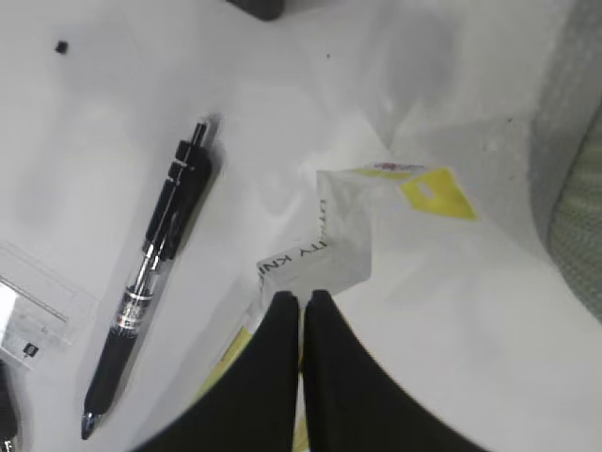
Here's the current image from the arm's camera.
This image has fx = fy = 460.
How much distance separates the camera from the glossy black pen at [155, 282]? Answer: 0.198 meters.
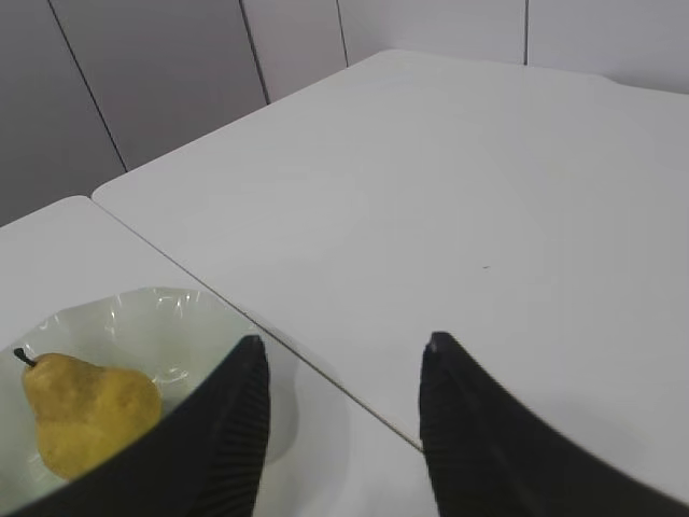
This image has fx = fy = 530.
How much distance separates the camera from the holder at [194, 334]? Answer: 0.402 meters.
